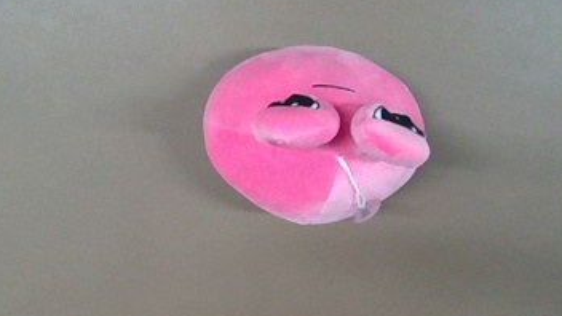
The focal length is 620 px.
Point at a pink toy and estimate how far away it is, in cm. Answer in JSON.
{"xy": [312, 126], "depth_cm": 41.7}
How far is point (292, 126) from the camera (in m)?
0.420
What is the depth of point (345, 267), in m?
0.623
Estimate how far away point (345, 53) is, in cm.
52.4
